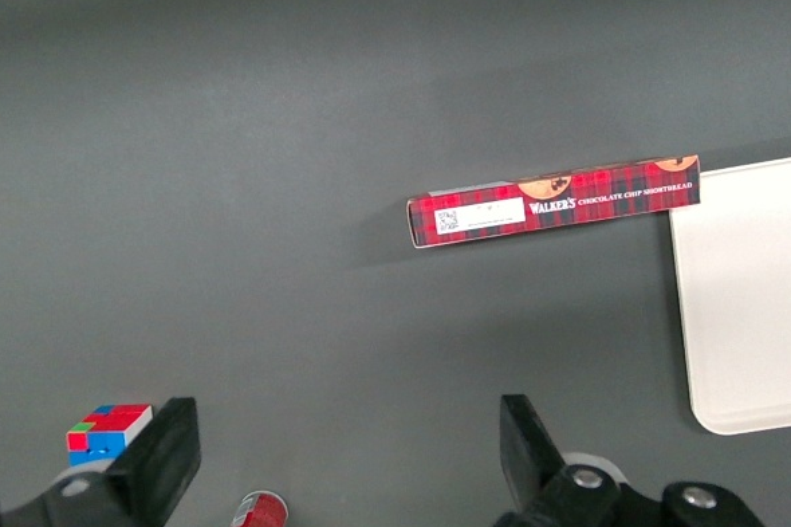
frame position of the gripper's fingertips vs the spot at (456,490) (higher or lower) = higher
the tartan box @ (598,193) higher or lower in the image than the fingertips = higher
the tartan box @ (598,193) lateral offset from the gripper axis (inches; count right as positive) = +7
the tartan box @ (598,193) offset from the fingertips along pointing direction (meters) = 0.27
